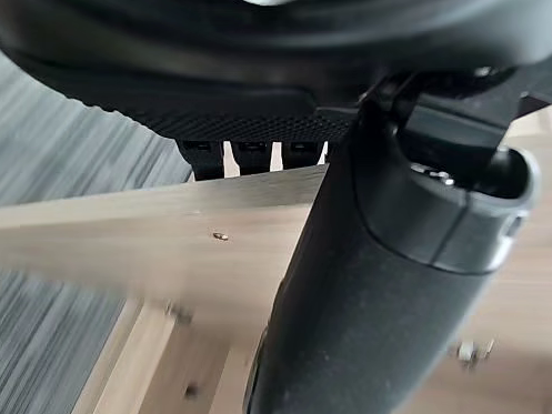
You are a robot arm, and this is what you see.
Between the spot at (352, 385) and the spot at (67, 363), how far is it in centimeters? 80.0 cm
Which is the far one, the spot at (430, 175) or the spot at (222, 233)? the spot at (222, 233)
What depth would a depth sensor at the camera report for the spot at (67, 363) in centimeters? 69.5 cm
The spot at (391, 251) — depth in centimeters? 6.2 cm
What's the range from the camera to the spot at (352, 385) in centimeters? 7.8 cm
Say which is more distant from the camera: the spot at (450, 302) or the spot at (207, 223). the spot at (207, 223)
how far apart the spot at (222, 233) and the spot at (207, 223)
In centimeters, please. 1.0 cm
